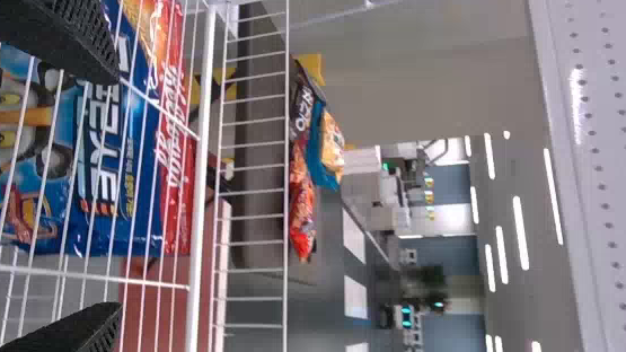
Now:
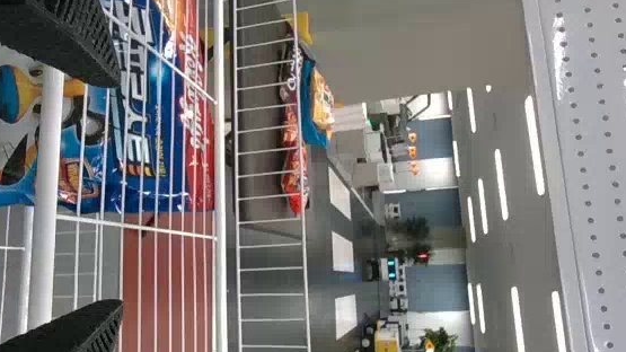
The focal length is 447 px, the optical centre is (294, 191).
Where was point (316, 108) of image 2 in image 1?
[325, 149]
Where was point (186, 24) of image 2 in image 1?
[169, 55]
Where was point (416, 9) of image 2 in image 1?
[430, 53]
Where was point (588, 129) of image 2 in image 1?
[613, 177]
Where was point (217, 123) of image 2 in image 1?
[198, 160]
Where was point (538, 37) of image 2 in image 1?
[552, 74]
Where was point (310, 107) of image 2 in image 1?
[319, 148]
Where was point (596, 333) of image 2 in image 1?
out of view
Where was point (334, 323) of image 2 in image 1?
out of view
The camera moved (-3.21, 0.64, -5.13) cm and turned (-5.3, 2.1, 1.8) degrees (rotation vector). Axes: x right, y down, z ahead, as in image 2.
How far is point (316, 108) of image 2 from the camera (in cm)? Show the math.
Same point in image 1: (325, 149)
Lens distortion: small
Corrected for the turn = (325, 149) rotated by (5.3, -2.1, -1.8) degrees = (307, 106)
Shift in x = 307 − 316 = -9 px, too small to triangulate
Estimated depth ≈ 152.8 cm
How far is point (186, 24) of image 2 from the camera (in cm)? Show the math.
Same point in image 1: (169, 55)
Lens distortion: small
Corrected for the turn = (169, 55) rotated by (5.3, -2.1, -1.8) degrees = (142, 11)
Shift in x = 142 − 186 = -44 px
Pixels from centre = 142 − 294 = -152 px
Depth = (focal length × move right − pixels from centre × move ahead) / shift = (447 × (-3.21) − (-152) × (-5.13)) / (-44) = (-1434.87 − 779.76) / (-44) = -2214.63 / (-44) = 50.3 cm
